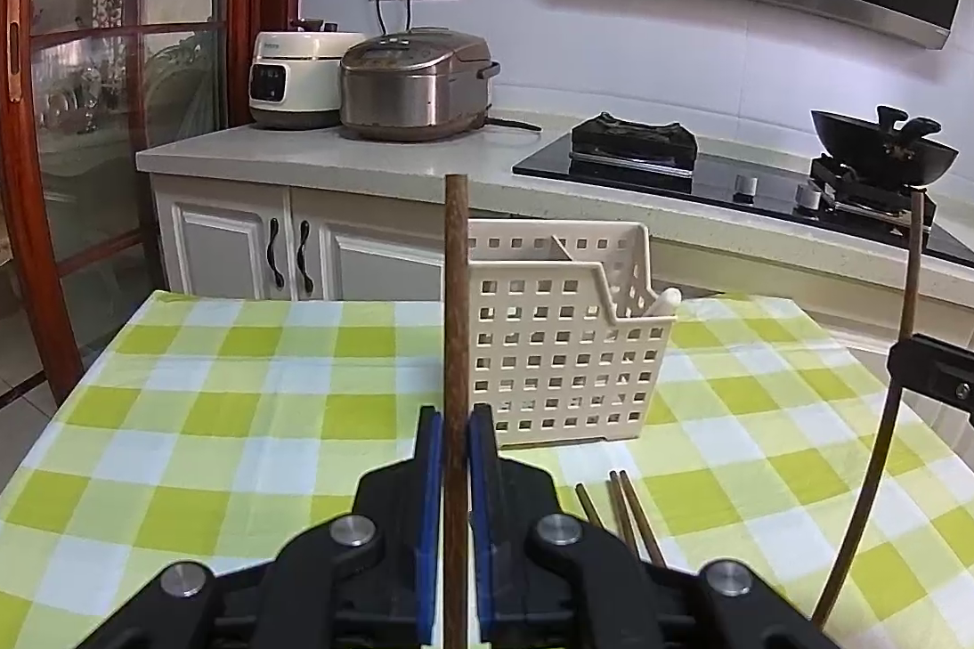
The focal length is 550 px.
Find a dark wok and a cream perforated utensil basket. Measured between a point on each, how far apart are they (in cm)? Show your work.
Dark wok: pixel (891, 155), depth ≈ 64.6 cm
Cream perforated utensil basket: pixel (570, 328), depth ≈ 34.3 cm
Offset across the image ≈ 65.6 cm
Depth offset = 64.6 - 34.3 = 30.3 cm
Distance = √(offset across the image² + depth offset²) = √(65.6² + 30.3²) = 72.3 cm
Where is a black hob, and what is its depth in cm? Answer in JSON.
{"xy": [767, 199], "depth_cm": 71.9}
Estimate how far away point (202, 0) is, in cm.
121.5
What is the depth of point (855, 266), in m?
0.57
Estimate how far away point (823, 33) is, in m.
0.92
